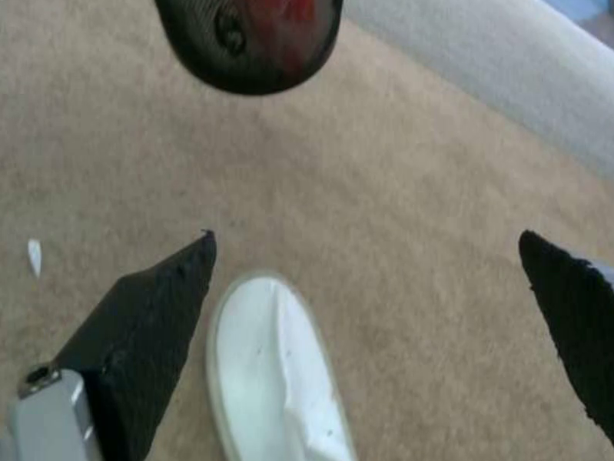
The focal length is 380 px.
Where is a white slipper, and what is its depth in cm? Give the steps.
Location: (276, 402)
Edges: (212, 408), (332, 375)
Span in the image = √((332 - 212)² + (408 - 375)²) = 124 px
Real span ≈ 10.9 cm
Distance = focal length · real span / span in the image = 380 · 10.9 / 124 = 33.4 cm
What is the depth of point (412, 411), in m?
0.39
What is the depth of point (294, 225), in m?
0.46
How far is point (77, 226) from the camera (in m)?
0.34
